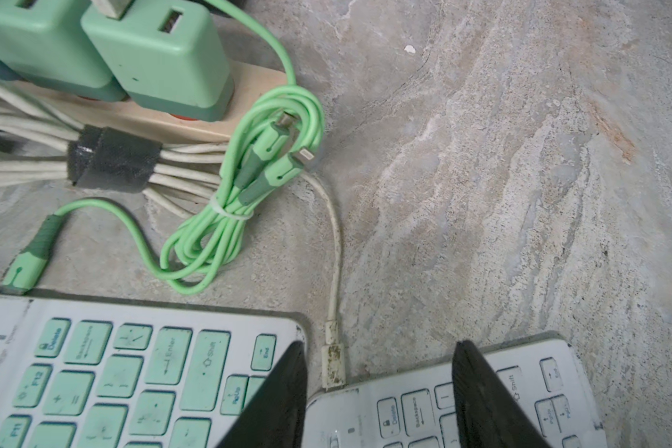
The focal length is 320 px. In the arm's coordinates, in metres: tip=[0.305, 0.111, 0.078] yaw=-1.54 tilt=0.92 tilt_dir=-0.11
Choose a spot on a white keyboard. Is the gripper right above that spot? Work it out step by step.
White keyboard: at (425, 418)
Going straight down, the gripper lands at: (352, 352)
Error right in the image ≈ 0.036 m
Error up in the image ≈ -0.027 m
Image right, in the arm's axes = (cos(yaw), sin(yaw)) = (cos(-1.54), sin(-1.54)) = (0.031, -1.000)
Image up, in the arm's axes = (-sin(yaw), cos(yaw)) = (1.000, 0.031)
Move = error right * image right + error up * image up = 0.036 * (0.031, -1.000) + (-0.027) * (1.000, 0.031) = (-0.026, -0.037) m
New position = tip + move = (0.305, 0.111) + (-0.026, -0.037) = (0.279, 0.074) m
Length of the move = sqrt((-0.026)^2 + (-0.037)^2) = 0.045 m
Lined up (within 0.02 m)? 0.045 >= 0.02, so no
